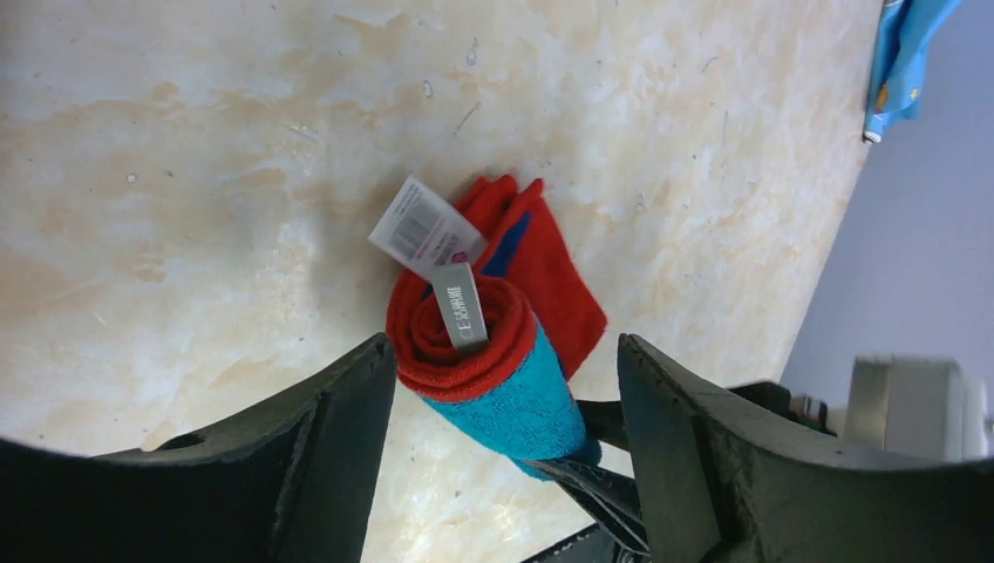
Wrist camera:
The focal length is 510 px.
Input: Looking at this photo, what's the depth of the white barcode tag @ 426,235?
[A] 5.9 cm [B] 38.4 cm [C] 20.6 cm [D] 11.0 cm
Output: C
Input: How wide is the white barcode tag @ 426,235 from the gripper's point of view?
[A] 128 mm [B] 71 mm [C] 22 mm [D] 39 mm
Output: D
